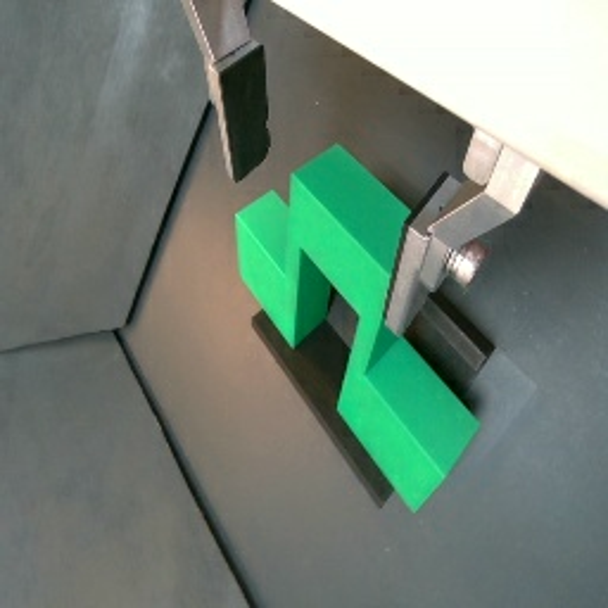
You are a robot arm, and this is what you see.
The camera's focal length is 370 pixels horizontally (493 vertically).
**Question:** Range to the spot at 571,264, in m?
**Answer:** 0.187 metres

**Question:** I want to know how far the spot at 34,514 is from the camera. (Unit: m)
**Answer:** 0.322 metres

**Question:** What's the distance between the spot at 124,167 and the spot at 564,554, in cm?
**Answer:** 37.9 centimetres

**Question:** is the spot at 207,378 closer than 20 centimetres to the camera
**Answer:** no

